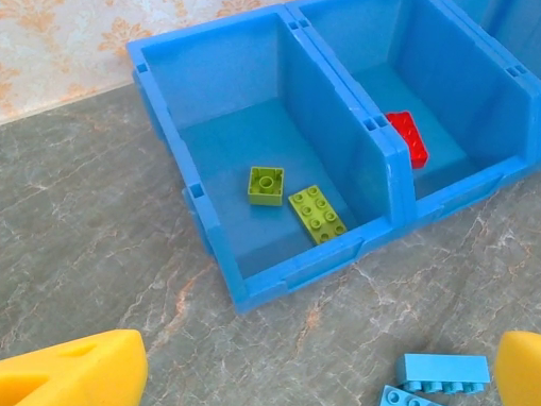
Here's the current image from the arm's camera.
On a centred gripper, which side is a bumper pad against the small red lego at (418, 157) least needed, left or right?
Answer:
left
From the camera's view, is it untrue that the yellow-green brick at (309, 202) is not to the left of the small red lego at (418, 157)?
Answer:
yes
